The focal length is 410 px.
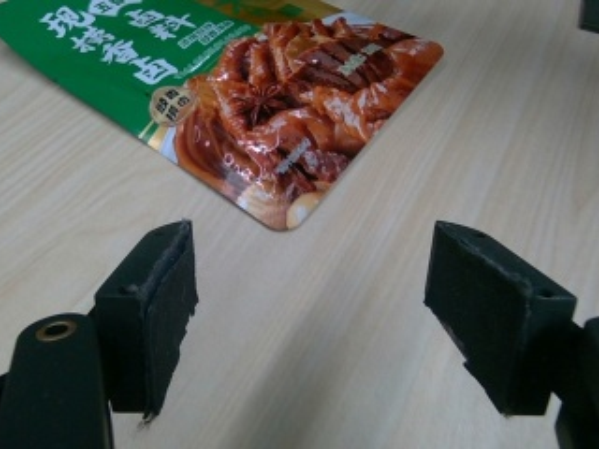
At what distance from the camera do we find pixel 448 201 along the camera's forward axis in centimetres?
19.3

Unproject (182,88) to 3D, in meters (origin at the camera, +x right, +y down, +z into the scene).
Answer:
(-0.062, -0.072, 0.213)

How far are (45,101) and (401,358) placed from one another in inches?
8.72

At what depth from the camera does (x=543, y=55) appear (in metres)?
0.26

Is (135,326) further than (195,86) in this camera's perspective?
No

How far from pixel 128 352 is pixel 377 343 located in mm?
107

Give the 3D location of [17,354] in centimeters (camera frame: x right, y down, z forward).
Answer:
(-4.3, 2.0, 5.9)

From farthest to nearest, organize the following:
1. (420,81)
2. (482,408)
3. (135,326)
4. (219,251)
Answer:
(420,81)
(219,251)
(482,408)
(135,326)

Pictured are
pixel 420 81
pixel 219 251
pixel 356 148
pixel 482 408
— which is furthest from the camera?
pixel 420 81

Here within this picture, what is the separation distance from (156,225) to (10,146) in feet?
0.31

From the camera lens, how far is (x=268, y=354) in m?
0.15

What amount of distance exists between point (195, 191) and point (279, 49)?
0.10 meters

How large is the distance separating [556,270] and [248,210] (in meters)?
0.13

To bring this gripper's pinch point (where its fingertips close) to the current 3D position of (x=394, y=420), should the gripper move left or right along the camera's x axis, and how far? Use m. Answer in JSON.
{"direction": "right", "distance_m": 0.029}

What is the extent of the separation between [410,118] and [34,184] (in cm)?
19.2

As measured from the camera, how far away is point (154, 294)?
0.07m

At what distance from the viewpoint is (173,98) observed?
208 mm

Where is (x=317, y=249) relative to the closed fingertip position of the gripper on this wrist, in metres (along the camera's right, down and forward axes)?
(0.004, 0.003, 0.061)

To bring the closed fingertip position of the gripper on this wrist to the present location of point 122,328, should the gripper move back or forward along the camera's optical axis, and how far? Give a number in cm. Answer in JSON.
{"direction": "back", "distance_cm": 4.7}

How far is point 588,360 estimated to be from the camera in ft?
0.22

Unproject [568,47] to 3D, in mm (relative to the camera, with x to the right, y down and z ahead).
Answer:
(170, -112, 265)

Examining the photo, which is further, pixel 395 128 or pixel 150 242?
pixel 395 128

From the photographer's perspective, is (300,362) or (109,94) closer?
(300,362)

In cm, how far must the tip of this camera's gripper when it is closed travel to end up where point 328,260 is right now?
6.0

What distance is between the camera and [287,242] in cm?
17.6

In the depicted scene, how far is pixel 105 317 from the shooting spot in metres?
0.07

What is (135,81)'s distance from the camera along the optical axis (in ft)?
0.70
